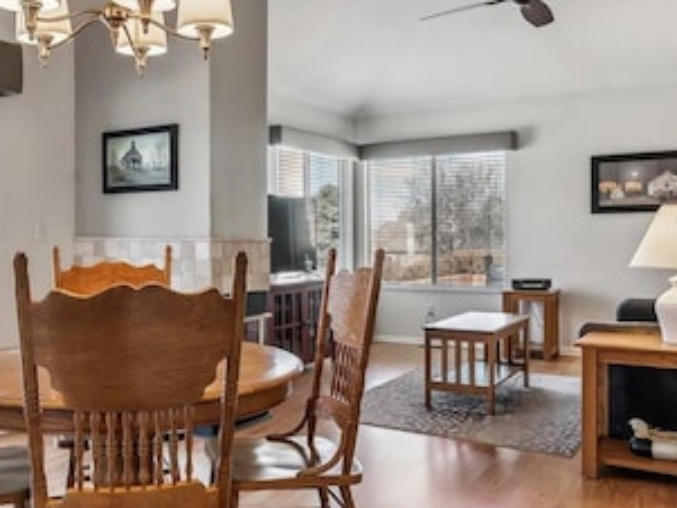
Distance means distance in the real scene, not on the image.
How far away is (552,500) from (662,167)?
4.26 metres

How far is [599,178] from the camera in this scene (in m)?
6.64

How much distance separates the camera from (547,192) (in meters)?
6.87

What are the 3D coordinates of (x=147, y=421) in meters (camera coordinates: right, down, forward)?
(-0.39, 0.34, 1.38)

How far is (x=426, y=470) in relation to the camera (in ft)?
11.0

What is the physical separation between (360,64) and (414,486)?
4040 millimetres

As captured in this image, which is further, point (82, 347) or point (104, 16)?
point (104, 16)

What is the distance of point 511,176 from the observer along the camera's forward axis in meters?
7.02

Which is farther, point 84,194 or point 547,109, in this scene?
point 547,109

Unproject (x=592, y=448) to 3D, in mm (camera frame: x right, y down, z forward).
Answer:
(1119, 878, 3337)

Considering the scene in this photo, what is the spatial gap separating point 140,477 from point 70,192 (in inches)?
125

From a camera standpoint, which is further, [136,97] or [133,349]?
[136,97]

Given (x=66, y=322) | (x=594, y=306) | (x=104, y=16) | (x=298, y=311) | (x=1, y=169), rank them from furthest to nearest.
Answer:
1. (x=594, y=306)
2. (x=298, y=311)
3. (x=1, y=169)
4. (x=104, y=16)
5. (x=66, y=322)

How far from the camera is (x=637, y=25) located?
5.47 meters

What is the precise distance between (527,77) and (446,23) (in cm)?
128

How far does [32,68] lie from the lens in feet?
12.8

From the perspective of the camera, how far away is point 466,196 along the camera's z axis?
7281 mm

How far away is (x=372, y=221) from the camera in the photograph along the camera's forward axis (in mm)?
7684

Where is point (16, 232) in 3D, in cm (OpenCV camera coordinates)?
(-187, -13, 383)

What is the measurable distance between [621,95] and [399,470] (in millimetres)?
4618

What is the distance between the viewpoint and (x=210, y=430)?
375cm

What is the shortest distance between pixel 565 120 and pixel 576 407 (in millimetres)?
3172

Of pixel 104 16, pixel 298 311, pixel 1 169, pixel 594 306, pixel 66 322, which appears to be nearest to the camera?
pixel 66 322
